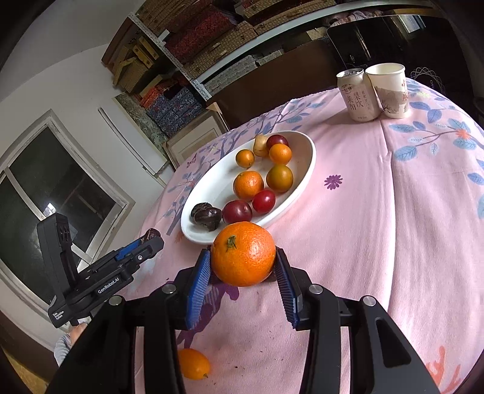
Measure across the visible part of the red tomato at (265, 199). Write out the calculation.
Physical size ~ 3.3 cm
Opposite edges: (255, 210), (273, 192)
Size in pixels = sqrt((273 - 255)**2 + (210 - 192)**2) = 25 px
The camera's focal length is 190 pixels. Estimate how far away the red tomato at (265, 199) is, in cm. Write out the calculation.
Depth = focal length * physical size / size in pixels = 190 * 3.3 / 25 = 25.1 cm
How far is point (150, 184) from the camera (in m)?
1.414
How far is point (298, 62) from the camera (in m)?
0.783
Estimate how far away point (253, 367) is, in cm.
12.4
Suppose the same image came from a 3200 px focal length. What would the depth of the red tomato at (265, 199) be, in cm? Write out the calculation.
Depth = focal length * physical size / size in pixels = 3200 * 3.3 / 25 = 422.4 cm
